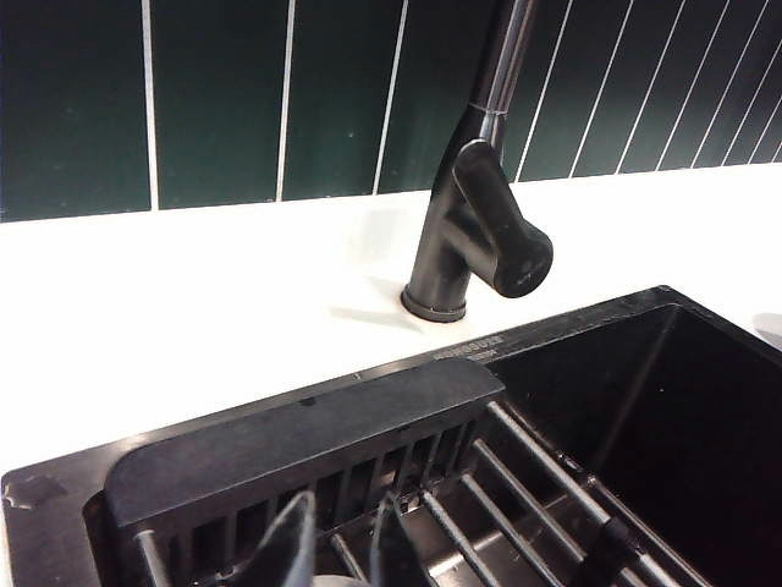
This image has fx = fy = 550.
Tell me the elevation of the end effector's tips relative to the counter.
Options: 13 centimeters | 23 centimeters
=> 13 centimeters
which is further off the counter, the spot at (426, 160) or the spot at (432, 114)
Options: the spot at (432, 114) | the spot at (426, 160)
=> the spot at (432, 114)
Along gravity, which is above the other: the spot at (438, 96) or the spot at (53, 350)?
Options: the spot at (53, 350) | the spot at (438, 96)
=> the spot at (438, 96)
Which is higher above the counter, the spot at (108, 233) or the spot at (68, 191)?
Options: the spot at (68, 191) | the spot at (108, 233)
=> the spot at (68, 191)
